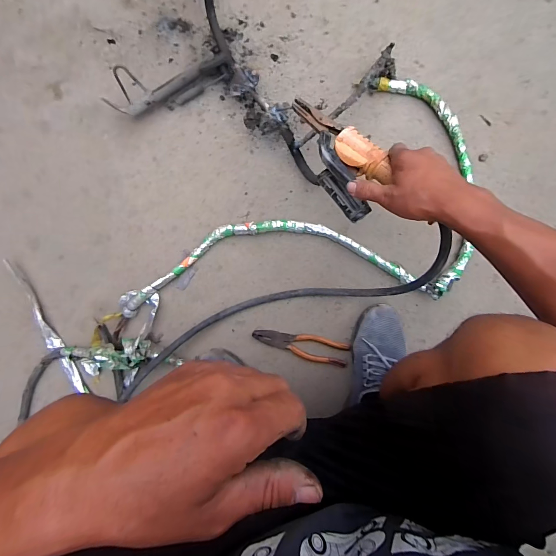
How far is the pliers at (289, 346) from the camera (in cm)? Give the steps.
Edge pixels: (252, 331), (349, 350)
Actual span parallel to the image plane ~ 19.6 cm
Apparent span = sqrt((349 - 252)**2 + (350 - 331)**2) = 99 px
Focal length ~ 310 px
Distance from the camera = focal length * actual span / apparent span = 310 * 19.6 / 99 = 61.4 cm
